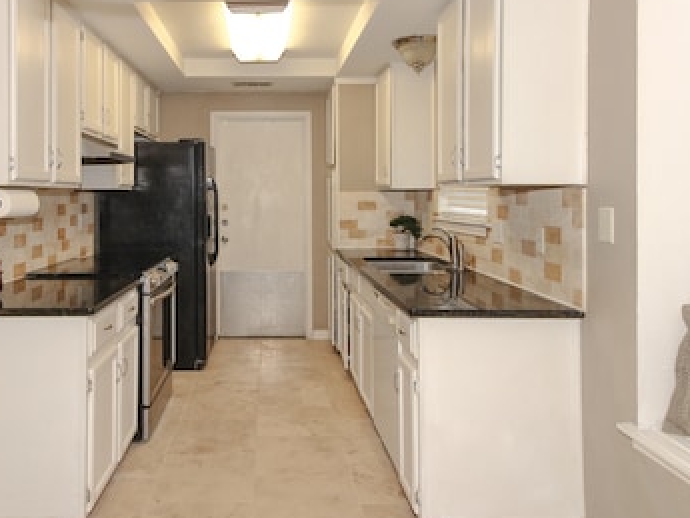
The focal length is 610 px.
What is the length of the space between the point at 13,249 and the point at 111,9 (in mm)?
1329

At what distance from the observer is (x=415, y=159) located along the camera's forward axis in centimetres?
416

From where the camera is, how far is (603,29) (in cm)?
216

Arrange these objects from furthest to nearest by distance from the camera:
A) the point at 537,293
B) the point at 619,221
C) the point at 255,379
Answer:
the point at 255,379 → the point at 537,293 → the point at 619,221

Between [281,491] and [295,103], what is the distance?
12.0 feet

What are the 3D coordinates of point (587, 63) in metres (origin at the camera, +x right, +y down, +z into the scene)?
(0.85, -0.71, 2.27)

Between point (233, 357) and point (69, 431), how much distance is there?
8.75 ft

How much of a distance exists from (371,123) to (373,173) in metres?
0.39

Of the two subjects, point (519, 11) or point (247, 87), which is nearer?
point (519, 11)

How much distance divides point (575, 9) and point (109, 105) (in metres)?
2.50

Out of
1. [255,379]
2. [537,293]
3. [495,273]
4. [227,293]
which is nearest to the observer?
[537,293]

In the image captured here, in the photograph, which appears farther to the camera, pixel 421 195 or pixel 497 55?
pixel 421 195

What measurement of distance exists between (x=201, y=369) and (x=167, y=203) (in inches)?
49.7

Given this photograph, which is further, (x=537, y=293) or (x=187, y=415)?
(x=187, y=415)

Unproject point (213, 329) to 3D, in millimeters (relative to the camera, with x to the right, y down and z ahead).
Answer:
(-1147, 588, 5141)

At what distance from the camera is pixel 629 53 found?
2.01 meters

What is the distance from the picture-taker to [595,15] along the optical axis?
220cm

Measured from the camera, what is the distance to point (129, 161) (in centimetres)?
391

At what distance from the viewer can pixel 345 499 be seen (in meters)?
2.69

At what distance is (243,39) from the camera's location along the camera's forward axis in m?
3.75

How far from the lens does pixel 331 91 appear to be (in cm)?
506

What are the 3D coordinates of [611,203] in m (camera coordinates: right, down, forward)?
(0.87, -0.20, 2.16)

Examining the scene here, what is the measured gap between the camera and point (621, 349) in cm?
216
